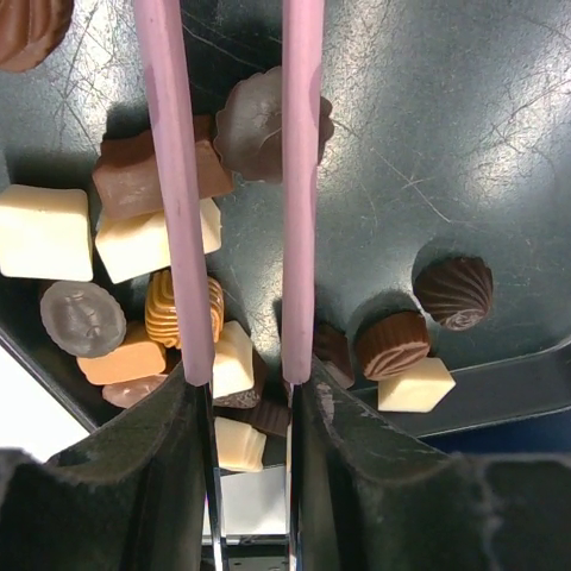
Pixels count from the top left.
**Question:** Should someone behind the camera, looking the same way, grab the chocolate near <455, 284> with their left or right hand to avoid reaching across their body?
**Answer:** right

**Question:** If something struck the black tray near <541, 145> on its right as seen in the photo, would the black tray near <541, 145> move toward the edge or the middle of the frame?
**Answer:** the middle

